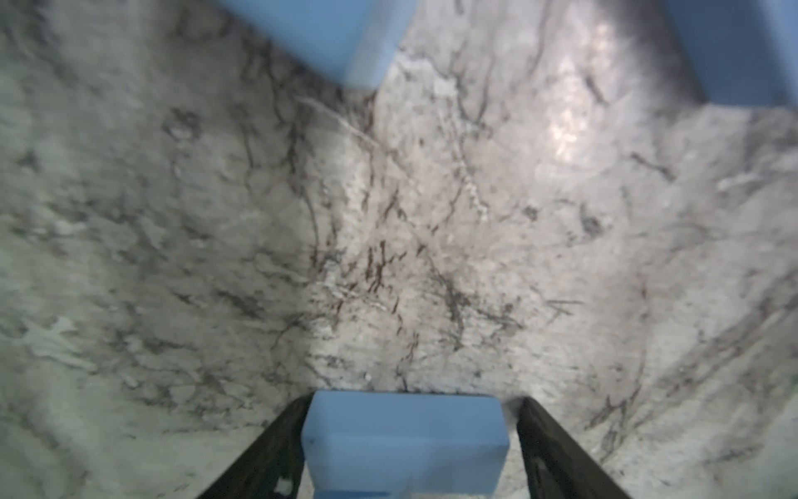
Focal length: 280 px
**Please say distance from gripper finger tip until the matte blue cube seen at [383, 444]. I need it in mm.**
Estimated at 19 mm.

